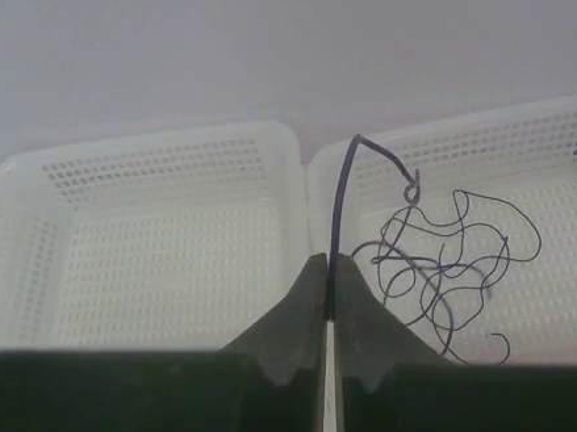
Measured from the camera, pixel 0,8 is 18.4 in away.
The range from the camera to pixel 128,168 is 25.0 in.
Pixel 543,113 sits 21.8 in from the camera.
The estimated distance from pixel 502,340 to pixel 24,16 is 21.9 in.
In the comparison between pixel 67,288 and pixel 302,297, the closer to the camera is pixel 302,297.
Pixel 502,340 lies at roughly 20.6 in from the camera.
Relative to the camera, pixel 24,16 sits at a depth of 18.7 in.
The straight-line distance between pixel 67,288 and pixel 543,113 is 23.5 in.
